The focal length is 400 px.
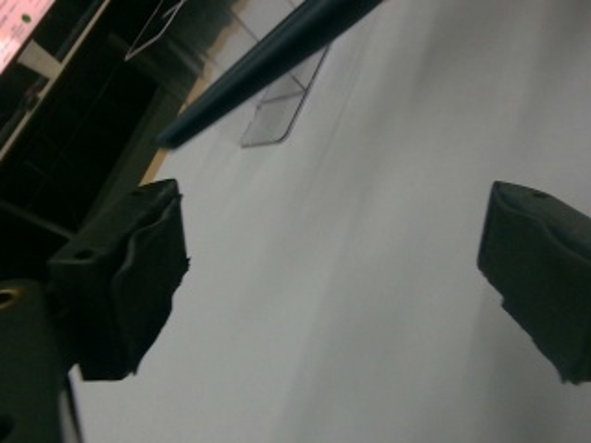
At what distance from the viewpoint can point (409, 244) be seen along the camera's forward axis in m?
0.17

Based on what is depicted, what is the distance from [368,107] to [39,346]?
0.21 meters

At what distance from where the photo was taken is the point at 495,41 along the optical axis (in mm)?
189

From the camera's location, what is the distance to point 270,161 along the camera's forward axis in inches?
10.91

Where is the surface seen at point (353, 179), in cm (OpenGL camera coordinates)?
(3.1, 2.2, -21.1)

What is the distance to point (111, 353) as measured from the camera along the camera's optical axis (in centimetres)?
7.4

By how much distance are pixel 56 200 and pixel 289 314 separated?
5.185 ft

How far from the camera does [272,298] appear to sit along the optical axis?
0.686 ft

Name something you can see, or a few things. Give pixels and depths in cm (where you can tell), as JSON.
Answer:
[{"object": "handle", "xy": [274, 56], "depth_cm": 14.0}, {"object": "clear organizer", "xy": [283, 111]}]

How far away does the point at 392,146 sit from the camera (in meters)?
0.20

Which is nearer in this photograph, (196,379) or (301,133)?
(196,379)

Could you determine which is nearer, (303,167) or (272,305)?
(272,305)

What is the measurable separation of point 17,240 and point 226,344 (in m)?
1.53

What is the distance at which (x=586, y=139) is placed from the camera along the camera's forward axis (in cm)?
13.8

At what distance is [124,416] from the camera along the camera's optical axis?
0.816 ft

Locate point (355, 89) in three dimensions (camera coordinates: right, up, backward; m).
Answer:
(0.038, 0.083, -0.250)

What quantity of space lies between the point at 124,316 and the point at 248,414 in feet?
0.43

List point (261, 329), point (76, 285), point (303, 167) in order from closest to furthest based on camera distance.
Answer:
point (76, 285), point (261, 329), point (303, 167)
